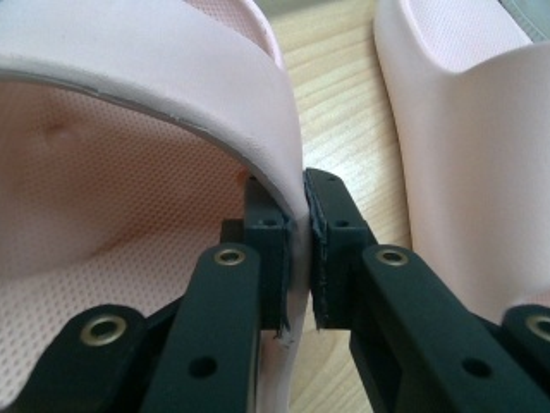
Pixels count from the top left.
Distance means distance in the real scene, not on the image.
distance between point (296,327) and point (346,281)	0.9 in
range to point (346,281)	3.2 in
camera depth of point (323,141)	7.2 in
point (336,252) depth (from camera)	3.2 in
depth to point (203,98)	3.2 in
